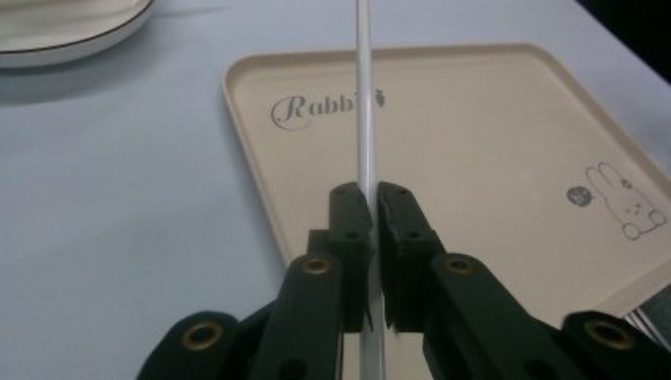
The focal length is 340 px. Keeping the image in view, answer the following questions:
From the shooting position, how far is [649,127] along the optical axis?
1.284 ft

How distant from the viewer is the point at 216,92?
24.7 cm

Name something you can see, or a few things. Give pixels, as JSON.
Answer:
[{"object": "chopstick", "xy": [364, 102]}]

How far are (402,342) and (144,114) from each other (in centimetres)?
21.2

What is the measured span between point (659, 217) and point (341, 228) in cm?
37.7

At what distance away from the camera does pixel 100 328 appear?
15.9 cm

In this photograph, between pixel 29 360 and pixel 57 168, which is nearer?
pixel 29 360

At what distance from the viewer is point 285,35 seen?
298mm

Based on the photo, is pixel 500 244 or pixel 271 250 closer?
pixel 271 250

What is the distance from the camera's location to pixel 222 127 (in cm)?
23.3

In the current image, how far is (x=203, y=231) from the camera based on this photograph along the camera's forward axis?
194mm

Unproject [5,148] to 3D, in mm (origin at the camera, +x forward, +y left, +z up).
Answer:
(188, 181, 23)

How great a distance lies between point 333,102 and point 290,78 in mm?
39

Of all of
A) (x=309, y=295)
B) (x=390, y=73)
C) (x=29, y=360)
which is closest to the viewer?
(x=309, y=295)

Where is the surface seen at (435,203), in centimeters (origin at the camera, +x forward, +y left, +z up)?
(24.9, -7.3, -1.0)

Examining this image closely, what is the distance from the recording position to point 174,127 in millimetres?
223

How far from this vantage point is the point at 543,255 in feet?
0.830

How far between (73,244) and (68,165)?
49mm
